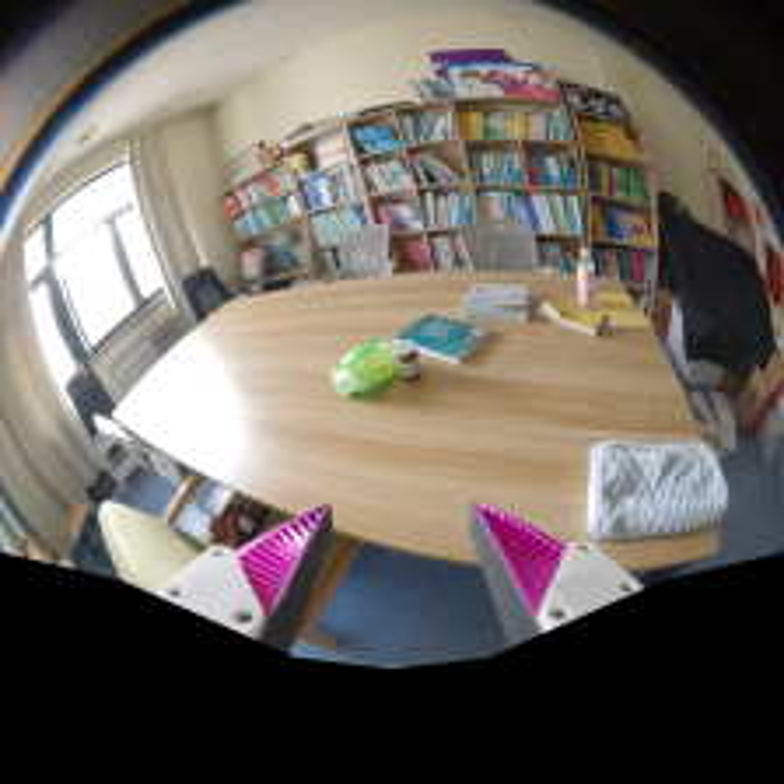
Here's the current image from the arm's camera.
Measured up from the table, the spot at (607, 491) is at 1.4 in.
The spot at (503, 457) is 0.0 in above the table.
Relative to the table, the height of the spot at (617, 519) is 1.2 in.
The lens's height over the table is 18.5 in.
